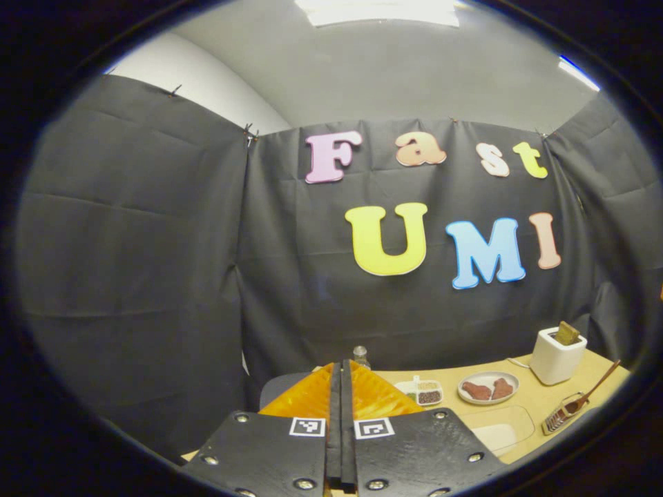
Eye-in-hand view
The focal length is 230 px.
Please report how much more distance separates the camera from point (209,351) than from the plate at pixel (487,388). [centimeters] About 33.2 centimetres
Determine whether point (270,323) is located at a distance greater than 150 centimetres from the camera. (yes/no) No
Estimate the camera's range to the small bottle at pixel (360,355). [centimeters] About 60.3 centimetres
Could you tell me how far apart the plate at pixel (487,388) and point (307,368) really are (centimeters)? About 79.0 centimetres
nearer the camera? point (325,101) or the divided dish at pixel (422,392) The divided dish at pixel (422,392)
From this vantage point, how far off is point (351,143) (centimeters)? About 106.9 centimetres
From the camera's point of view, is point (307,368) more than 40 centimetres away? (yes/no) Yes
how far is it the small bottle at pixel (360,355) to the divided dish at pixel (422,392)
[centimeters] About 26.4 centimetres
